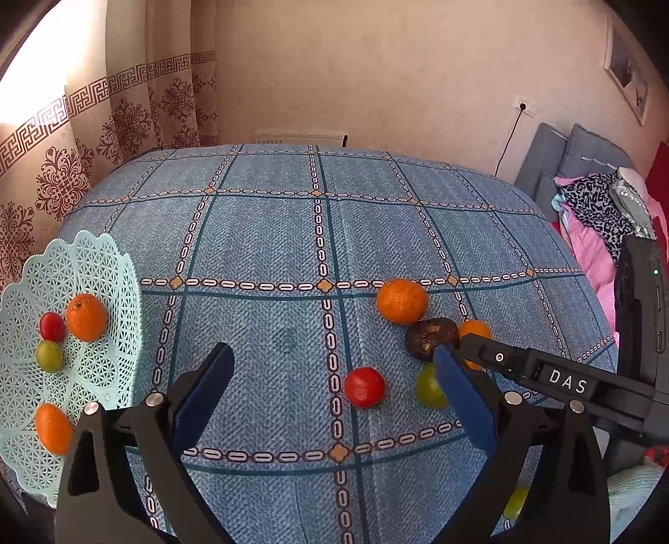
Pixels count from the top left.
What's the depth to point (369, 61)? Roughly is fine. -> Close to 80cm.
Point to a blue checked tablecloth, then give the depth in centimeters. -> (272, 234), 24cm
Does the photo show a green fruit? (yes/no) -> Yes
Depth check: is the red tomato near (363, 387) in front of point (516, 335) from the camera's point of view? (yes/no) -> Yes
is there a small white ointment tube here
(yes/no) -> No
